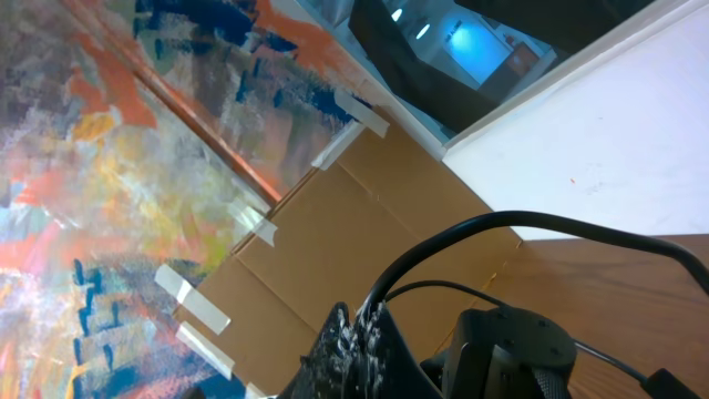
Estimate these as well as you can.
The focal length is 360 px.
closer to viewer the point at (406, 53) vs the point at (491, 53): the point at (491, 53)
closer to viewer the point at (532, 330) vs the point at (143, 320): the point at (532, 330)
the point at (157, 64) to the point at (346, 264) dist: 80.2 cm
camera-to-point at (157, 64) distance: 105.2 cm
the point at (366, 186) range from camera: 103.5 cm
